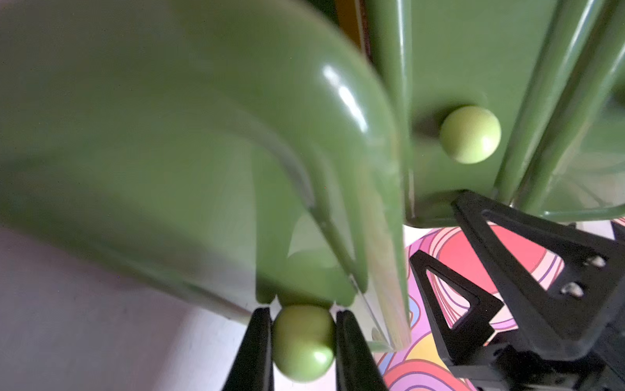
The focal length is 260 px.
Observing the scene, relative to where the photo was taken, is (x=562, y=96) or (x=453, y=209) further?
(x=453, y=209)

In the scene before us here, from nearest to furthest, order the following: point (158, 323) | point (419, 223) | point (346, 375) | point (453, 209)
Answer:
point (346, 375) → point (158, 323) → point (453, 209) → point (419, 223)

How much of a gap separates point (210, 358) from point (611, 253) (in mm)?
188

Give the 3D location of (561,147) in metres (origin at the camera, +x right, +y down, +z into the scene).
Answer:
(0.116, -0.021, 0.119)

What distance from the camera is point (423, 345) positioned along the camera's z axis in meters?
0.613

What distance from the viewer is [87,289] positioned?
0.224 feet

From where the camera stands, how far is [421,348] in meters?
0.610

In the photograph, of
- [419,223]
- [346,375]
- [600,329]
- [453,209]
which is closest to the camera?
[346,375]

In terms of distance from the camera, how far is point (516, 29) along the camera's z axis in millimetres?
81

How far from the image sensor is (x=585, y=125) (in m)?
0.107

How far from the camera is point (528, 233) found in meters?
0.146

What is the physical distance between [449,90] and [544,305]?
102 millimetres

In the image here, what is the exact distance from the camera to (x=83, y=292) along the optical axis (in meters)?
0.068

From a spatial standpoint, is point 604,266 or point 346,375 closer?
point 346,375

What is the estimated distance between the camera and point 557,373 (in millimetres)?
143

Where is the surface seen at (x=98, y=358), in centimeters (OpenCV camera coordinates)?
(-5.5, 3.9, 7.0)

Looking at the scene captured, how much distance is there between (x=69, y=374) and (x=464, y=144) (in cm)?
13.9

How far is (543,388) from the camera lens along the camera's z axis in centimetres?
14.4

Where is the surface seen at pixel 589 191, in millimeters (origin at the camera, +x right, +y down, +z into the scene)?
(153, -2, 142)

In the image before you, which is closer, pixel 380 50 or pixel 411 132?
pixel 380 50

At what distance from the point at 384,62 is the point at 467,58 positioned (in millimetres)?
29

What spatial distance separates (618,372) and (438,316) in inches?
4.34
